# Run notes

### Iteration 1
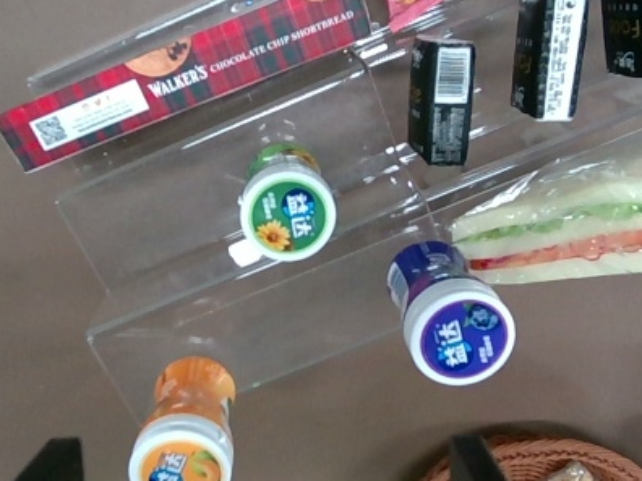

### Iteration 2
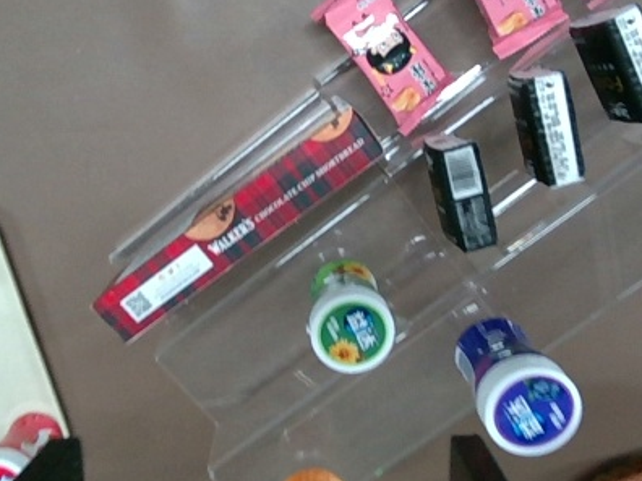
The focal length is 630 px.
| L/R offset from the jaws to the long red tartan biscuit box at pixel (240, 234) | 0.042 m left |
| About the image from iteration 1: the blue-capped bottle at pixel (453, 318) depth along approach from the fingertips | 0.157 m |
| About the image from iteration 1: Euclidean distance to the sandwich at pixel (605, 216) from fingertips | 0.227 m |
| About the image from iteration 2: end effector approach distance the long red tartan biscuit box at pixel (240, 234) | 0.290 m |
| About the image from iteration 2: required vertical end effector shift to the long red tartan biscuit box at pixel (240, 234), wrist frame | 0.012 m up |
